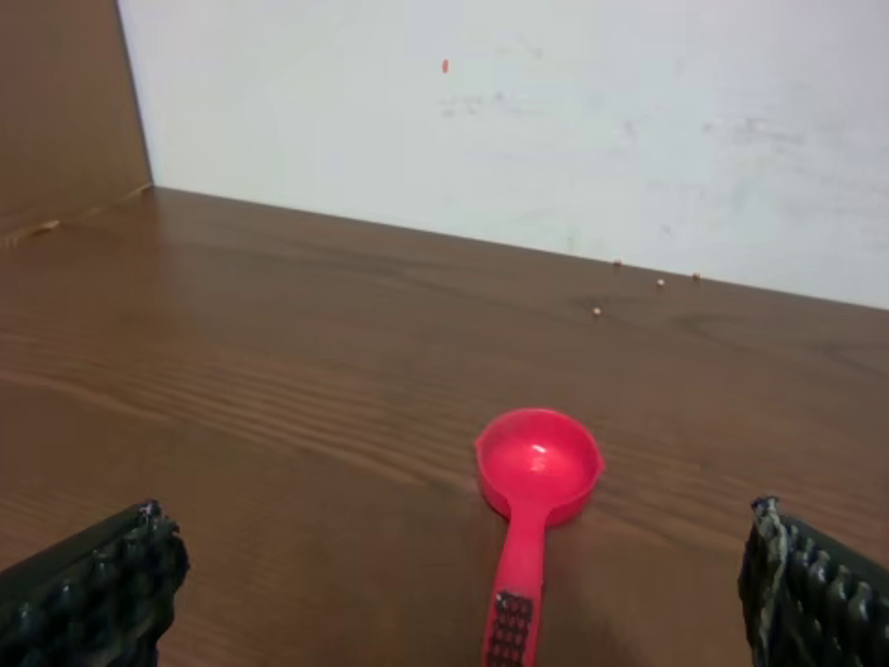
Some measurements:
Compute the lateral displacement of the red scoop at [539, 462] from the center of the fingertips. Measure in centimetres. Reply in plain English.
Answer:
The lateral move that lines the hand up with the red scoop at [539, 462] is 3.8 centimeters right.
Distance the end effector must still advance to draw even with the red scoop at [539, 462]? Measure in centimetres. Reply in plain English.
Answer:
Along where the gripper points, the separation between its tips and the red scoop at [539, 462] is 18.6 centimeters.
